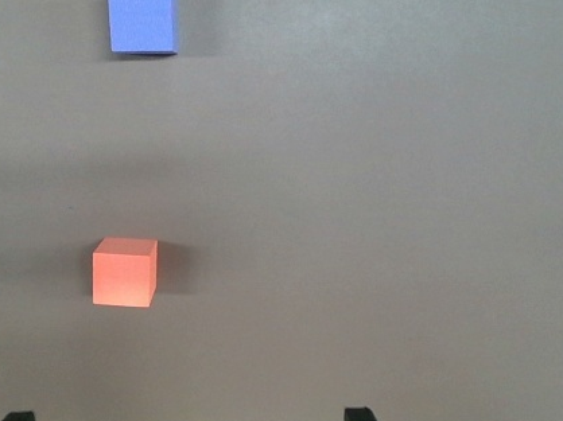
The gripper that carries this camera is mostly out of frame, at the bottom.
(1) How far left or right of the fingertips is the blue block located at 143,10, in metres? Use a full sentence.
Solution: The side offset from the fingertips to the blue block located at 143,10 works out to 0.063 m to the left.
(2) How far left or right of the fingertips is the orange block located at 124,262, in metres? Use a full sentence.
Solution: The side offset from the fingertips to the orange block located at 124,262 works out to 0.094 m to the left.
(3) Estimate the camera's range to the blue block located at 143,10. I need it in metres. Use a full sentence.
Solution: Looking through the camera, the blue block located at 143,10 is about 0.486 m away.
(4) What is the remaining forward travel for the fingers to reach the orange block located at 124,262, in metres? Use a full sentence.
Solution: Depth-wise, along the approach, the orange block located at 124,262 lies in front of the fingers by 0.397 m.
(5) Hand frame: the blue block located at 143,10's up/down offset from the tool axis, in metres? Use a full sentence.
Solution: In the eye-in-hand camera, the up/down gap between the gripper's aim and the blue block located at 143,10 is 0.225 m up.
